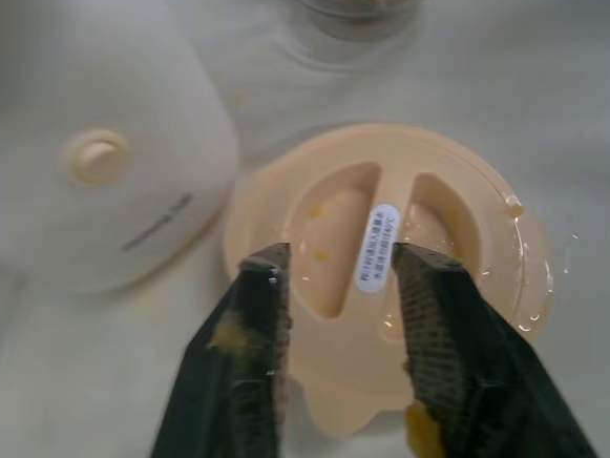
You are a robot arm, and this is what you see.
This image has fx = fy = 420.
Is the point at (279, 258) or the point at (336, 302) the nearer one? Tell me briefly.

The point at (279, 258).

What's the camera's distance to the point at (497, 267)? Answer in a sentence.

It's 165 millimetres away.

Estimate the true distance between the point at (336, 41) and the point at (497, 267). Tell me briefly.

~168 millimetres

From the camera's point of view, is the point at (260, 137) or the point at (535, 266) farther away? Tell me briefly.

Probably the point at (260, 137).

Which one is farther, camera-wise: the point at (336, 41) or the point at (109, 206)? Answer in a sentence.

The point at (336, 41) lies farther out.

